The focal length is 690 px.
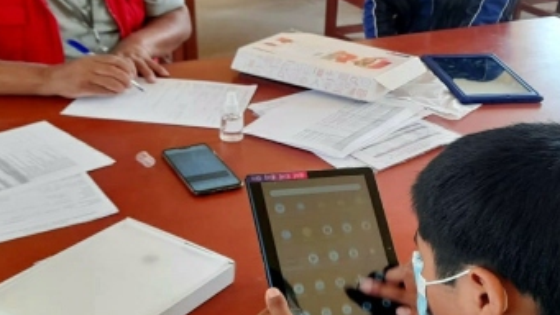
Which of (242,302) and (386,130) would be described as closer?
(242,302)

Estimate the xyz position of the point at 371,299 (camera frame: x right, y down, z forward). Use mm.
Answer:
(115, 176, 866)

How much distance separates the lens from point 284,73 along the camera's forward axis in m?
1.40

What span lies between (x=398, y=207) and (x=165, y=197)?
0.35 meters

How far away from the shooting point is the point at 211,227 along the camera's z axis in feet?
3.25

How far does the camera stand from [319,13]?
398cm

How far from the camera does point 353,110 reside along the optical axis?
4.29 ft

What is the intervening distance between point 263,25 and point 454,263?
3.22 meters

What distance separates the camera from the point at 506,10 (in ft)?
6.92

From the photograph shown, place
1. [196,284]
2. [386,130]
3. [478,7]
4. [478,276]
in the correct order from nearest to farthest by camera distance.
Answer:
1. [478,276]
2. [196,284]
3. [386,130]
4. [478,7]

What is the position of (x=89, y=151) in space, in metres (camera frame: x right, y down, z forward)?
(-0.31, -0.01, 1.16)

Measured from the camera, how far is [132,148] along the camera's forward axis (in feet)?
3.86

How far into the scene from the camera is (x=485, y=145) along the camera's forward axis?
66 centimetres

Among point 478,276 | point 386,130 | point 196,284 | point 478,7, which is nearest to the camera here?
point 478,276

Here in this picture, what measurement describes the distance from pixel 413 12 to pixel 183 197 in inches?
55.8

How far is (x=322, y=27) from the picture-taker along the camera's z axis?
12.4ft

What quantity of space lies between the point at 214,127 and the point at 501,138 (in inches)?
26.7

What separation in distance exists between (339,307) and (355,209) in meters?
0.14

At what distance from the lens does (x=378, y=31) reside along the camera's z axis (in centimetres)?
224

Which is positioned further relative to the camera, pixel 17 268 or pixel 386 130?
pixel 386 130

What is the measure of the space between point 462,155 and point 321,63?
742mm

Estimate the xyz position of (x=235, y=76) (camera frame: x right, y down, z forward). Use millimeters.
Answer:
(-92, -171, 1463)

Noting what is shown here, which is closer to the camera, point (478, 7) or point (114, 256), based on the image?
point (114, 256)
